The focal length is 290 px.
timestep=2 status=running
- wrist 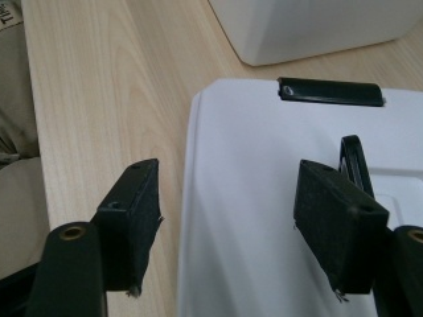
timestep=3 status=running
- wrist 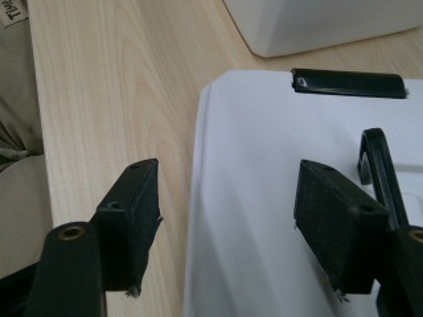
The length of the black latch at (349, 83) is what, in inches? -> 2.6 inches
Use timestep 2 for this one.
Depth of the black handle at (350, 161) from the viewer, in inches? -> 4.6 inches
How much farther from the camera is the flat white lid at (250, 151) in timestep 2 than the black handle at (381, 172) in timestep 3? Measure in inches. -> 2.8 inches
